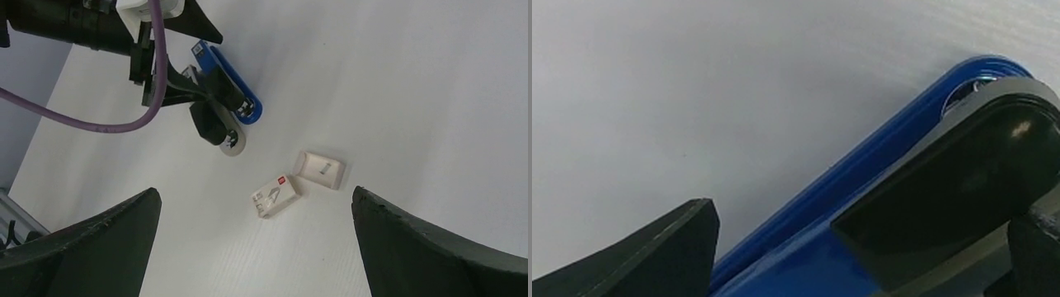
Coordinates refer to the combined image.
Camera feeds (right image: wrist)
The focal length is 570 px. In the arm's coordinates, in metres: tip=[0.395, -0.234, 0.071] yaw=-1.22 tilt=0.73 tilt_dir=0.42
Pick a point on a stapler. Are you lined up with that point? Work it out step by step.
Stapler: at (878, 219)
Where the gripper would land, going straight down: (859, 220)
Gap right in the picture ≈ 0.005 m
Gap up in the picture ≈ 0.001 m
Picture right, in the arm's axes = (cos(yaw), sin(yaw)) = (cos(-1.22), sin(-1.22)) = (0.344, -0.939)
Picture up, in the arm's axes = (-sin(yaw), cos(yaw)) = (0.939, 0.344)
Move = gap right × picture right + gap up × picture up = 0.005 × (0.344, -0.939) + 0.001 × (0.939, 0.344) = (0.003, -0.004) m
Goal = tip + move = (0.395, -0.234) + (0.003, -0.004) = (0.398, -0.238) m
Distance to move = √(0.003² + (-0.004)²) = 0.005 m
Lined up (within 0.02 m)? 0.005 < 0.02, so yes
